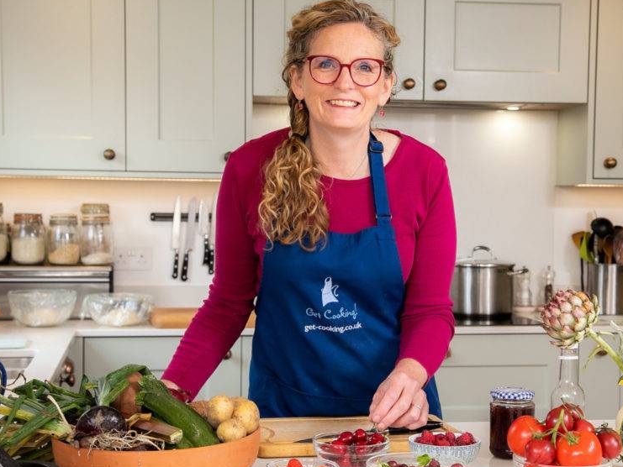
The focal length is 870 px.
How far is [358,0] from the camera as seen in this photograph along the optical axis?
3.32 metres

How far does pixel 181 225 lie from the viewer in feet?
11.9

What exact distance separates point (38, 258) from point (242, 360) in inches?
36.2

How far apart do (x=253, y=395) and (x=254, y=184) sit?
1.59ft

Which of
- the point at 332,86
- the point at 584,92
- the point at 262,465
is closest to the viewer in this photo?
the point at 262,465

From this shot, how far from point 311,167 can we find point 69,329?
5.41 ft

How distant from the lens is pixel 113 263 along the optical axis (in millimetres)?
3549

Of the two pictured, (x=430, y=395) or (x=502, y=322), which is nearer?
(x=430, y=395)

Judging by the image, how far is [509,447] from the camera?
1.31 m

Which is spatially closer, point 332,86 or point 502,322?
point 332,86

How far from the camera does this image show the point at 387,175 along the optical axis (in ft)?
6.10

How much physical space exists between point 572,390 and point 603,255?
8.01 feet

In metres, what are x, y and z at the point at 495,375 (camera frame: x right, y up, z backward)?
(0.69, -0.53, -3.23)

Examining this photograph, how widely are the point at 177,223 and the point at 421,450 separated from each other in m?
2.40

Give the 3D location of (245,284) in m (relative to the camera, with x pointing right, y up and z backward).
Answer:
(-0.14, -0.11, -1.88)

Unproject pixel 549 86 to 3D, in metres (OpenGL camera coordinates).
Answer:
(0.94, 0.58, -3.39)

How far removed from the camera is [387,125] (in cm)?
371

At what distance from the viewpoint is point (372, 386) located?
6.17ft

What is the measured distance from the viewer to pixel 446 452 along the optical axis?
51.4 inches

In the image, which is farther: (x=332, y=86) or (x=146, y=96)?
(x=146, y=96)

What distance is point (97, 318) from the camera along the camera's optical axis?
3199 millimetres

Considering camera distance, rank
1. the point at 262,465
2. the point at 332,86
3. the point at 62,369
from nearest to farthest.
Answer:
the point at 262,465
the point at 332,86
the point at 62,369

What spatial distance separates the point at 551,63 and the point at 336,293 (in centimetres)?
196
